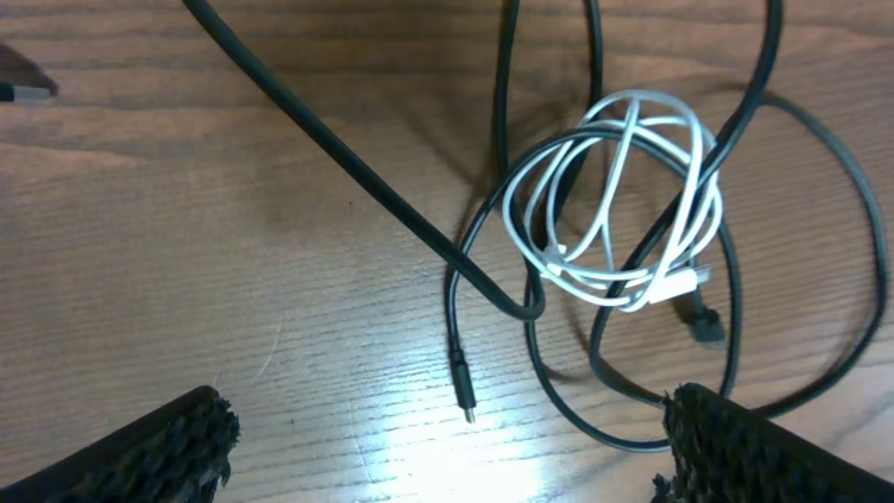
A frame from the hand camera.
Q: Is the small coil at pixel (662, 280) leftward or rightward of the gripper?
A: Right.
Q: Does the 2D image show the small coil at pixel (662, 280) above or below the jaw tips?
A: Above.
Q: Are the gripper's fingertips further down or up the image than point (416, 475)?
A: Up.
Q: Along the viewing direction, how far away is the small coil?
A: 169 mm.
